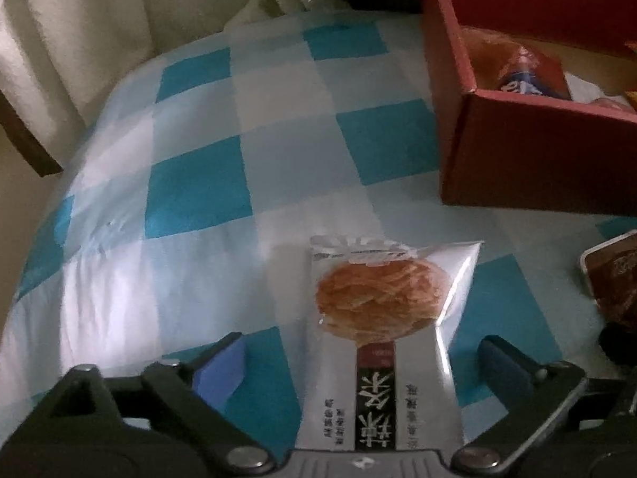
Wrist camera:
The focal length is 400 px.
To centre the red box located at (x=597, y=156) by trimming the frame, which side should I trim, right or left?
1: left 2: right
1
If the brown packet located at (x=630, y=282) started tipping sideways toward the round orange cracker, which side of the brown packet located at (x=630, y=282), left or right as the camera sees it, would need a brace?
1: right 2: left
2
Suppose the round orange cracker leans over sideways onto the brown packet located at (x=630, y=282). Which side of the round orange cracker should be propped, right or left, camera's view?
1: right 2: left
1
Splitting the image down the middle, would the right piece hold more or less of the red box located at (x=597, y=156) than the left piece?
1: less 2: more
2
